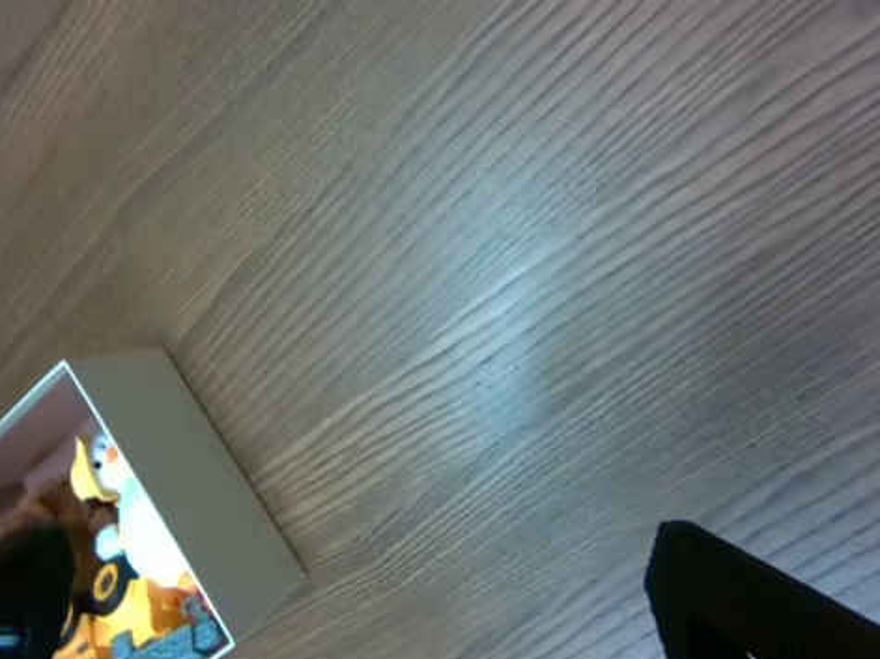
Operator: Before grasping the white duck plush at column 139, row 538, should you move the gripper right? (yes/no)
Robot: No
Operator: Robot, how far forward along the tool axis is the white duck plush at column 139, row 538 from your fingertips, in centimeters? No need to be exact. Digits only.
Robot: 22
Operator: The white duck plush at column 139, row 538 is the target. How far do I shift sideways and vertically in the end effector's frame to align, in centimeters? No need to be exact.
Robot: left 13, then down 20
